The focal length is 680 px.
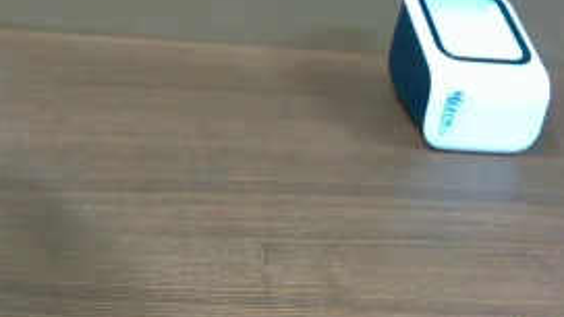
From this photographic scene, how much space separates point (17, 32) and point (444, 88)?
1.221 ft

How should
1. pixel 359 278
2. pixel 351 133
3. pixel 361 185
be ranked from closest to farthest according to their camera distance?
pixel 359 278 < pixel 361 185 < pixel 351 133

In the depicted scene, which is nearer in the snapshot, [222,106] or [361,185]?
[361,185]

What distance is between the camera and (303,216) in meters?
0.427

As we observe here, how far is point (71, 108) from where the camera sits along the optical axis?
489mm

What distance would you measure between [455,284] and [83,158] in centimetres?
23.9

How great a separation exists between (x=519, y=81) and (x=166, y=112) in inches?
9.96

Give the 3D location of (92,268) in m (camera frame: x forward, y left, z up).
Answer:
(0.353, 0.102, -0.059)

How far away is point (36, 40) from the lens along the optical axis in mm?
577

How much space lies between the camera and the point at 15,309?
0.319 metres

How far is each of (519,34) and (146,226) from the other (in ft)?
1.073

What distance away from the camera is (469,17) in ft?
1.784

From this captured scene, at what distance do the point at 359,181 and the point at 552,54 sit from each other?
331 mm

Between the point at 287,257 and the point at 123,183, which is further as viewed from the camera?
the point at 123,183

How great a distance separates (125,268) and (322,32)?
0.359 metres

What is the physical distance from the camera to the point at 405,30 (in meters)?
0.552

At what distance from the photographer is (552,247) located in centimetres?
44.5

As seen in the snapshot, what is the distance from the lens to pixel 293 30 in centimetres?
64.0

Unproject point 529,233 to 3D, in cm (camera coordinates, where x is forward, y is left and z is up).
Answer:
(45.5, -15.2, -4.6)

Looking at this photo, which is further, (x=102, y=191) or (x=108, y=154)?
(x=108, y=154)

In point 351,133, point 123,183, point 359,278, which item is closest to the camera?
point 359,278

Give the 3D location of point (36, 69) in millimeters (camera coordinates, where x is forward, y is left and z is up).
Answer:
(531, 203, 74)

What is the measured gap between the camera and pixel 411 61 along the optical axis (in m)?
0.540
